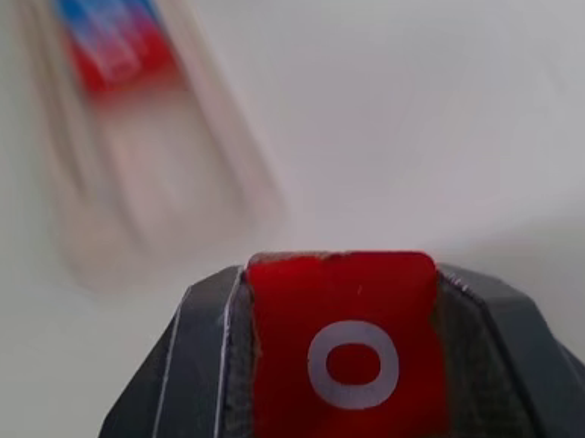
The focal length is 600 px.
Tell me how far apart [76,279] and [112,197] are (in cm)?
2.7

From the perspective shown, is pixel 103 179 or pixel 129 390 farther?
pixel 103 179

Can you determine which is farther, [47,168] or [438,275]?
[47,168]

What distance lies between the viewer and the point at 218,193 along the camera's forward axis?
17.0cm

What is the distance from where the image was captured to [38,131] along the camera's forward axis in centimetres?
18.7

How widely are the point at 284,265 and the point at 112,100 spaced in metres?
0.117

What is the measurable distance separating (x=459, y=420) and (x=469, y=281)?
21 mm

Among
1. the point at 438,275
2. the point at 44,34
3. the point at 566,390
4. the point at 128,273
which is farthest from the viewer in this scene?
the point at 44,34

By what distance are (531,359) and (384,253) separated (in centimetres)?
3.5

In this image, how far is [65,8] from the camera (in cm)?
21.2

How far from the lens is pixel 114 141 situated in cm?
18.2

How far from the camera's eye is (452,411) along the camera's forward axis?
0.295 ft

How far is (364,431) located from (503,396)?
3.7 cm

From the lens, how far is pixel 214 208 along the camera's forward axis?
0.548 feet

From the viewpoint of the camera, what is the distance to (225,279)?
0.308 ft

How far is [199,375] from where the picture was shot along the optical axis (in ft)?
0.215

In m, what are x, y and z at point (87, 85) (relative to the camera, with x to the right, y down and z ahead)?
(-0.066, -0.043, 0.194)

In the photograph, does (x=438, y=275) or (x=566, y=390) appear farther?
(x=438, y=275)

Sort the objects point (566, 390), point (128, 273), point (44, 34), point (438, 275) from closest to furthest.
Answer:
point (566, 390), point (438, 275), point (128, 273), point (44, 34)

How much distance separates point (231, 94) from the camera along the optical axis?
19.1cm

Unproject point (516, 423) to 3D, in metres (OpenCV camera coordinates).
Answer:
(0.023, 0.021, 0.061)

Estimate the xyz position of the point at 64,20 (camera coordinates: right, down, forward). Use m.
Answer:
(-0.079, -0.069, 0.209)
